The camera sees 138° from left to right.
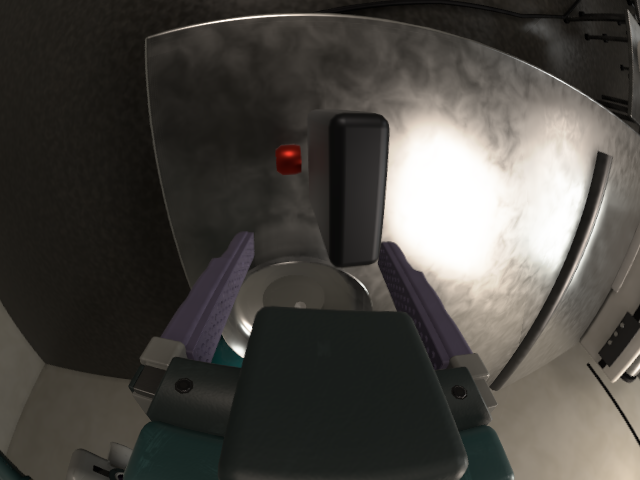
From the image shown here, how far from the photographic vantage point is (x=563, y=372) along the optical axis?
5.952 ft

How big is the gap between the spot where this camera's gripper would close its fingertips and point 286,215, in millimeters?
339

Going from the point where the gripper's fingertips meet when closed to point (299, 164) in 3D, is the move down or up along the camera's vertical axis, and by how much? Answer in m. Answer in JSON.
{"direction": "up", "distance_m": 0.107}

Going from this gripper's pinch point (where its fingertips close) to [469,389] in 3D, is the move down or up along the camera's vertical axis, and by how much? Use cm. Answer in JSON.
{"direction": "down", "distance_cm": 3.3}

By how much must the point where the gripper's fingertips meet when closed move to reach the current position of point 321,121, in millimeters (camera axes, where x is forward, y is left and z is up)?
(51, -3, 111)

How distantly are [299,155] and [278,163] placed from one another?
0.030 metres

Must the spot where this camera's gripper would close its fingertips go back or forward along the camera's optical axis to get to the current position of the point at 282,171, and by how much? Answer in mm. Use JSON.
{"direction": "forward", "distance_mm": 181}

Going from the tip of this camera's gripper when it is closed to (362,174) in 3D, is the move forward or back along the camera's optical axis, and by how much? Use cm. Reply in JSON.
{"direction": "forward", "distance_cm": 3.2}

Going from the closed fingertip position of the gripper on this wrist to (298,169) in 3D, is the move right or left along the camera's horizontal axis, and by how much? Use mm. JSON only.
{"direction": "left", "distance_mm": 27}

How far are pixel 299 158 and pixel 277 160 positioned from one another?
30 millimetres

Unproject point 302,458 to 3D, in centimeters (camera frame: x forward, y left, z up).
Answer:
(2.3, 0.2, -2.5)

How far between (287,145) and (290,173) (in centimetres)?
3.9

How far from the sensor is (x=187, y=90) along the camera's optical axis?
1.176 feet

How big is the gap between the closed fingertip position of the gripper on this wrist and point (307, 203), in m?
0.333

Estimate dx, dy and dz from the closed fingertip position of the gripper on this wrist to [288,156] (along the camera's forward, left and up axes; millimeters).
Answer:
(171, 40, 116)

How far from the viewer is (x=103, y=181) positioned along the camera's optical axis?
3.777 ft

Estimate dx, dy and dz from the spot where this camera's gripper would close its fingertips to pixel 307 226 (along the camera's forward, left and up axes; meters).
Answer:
(0.347, 0.023, 0.032)

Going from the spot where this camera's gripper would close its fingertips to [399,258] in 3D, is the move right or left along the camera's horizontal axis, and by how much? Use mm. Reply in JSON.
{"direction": "right", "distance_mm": 47}

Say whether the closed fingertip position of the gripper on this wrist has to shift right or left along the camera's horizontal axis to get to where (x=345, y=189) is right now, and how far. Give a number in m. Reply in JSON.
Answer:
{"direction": "right", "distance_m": 0.022}

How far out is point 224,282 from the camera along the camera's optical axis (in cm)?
11.0
